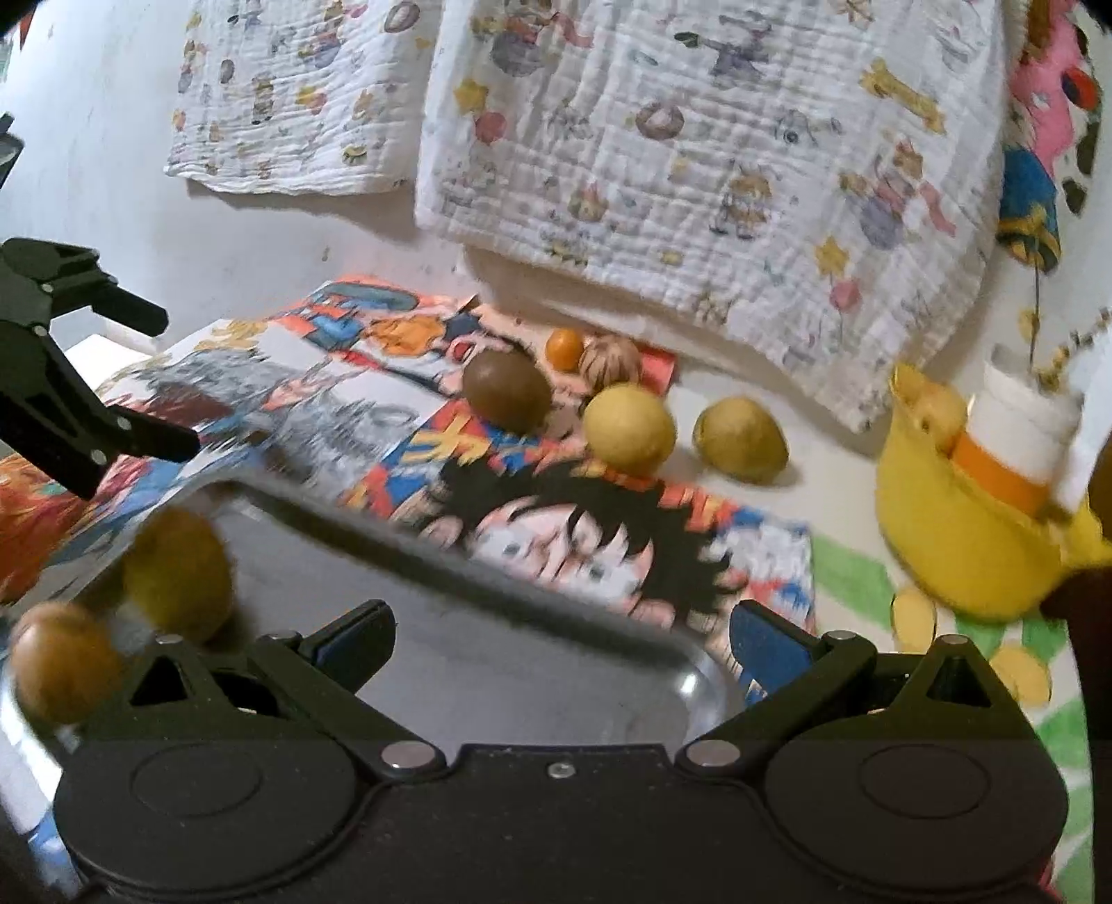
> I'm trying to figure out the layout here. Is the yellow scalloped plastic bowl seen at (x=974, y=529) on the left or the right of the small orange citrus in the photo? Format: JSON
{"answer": "right"}
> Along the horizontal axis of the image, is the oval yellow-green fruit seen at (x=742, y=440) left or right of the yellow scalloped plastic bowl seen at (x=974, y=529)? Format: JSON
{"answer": "left"}
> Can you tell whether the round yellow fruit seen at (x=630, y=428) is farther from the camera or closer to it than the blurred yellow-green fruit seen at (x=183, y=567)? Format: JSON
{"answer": "farther"}
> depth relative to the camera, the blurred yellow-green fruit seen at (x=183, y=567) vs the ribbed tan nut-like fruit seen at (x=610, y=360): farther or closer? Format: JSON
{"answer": "closer"}
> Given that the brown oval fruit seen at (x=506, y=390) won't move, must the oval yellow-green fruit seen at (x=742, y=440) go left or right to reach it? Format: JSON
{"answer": "left"}
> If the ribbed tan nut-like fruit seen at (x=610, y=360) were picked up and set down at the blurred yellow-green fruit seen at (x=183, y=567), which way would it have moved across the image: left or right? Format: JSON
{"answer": "left"}
